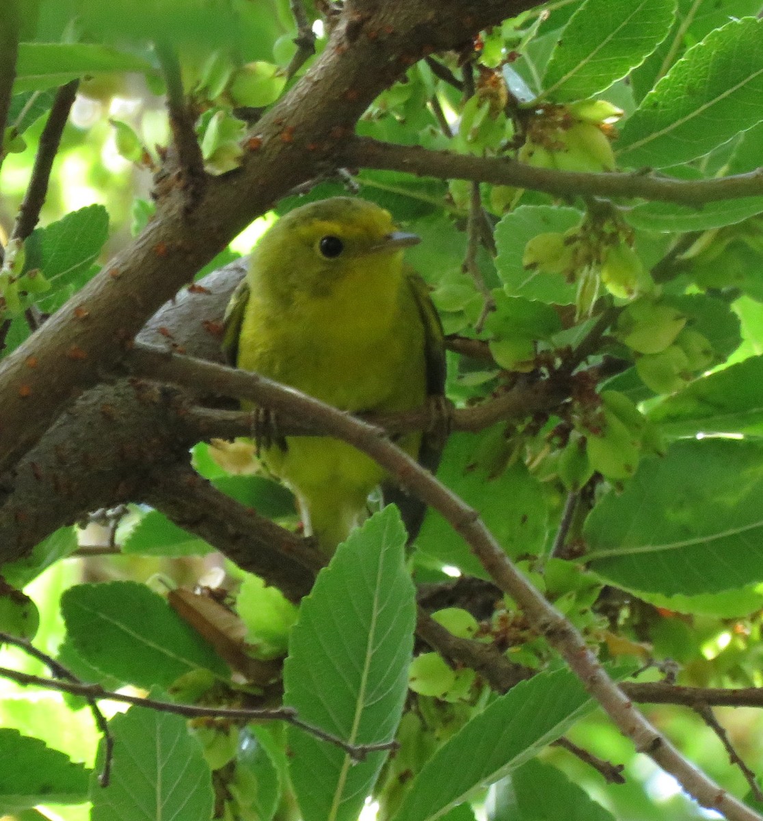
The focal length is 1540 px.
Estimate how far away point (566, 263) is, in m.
0.29
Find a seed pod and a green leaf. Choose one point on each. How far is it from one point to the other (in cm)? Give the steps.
Seed pod: pixel (614, 449), depth: about 30.3 cm
Green leaf: pixel (135, 633), depth: about 33.0 cm
Offset across the image: about 10.6 cm
Depth offset = 33.0 - 30.3 = 2.7 cm
Total distance = sqrt(offset across the image^2 + depth offset^2) = sqrt(10.6^2 + 2.7^2) = 10.9 cm
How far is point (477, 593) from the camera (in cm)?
36.9
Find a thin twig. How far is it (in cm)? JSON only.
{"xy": [45, 161], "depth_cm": 30.7}
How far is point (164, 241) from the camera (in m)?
0.27
